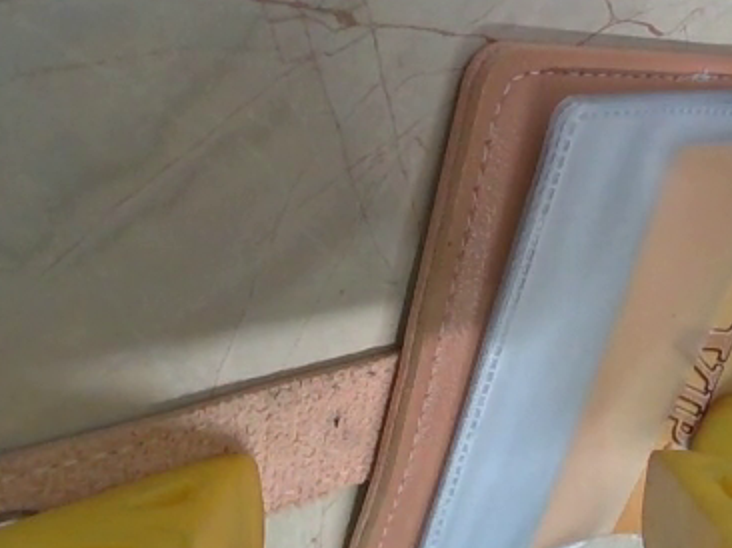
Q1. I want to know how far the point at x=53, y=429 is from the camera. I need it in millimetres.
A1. It's roughly 81 mm from the lens.

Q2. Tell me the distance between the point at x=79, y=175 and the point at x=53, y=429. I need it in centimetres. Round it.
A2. 3 cm or so.

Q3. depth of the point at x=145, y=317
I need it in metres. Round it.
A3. 0.08 m from the camera.

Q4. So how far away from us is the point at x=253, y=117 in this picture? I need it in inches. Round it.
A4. About 3 in.

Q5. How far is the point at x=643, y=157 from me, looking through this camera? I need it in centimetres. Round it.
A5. I'd say 10 cm.

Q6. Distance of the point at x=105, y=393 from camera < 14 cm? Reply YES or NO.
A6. YES

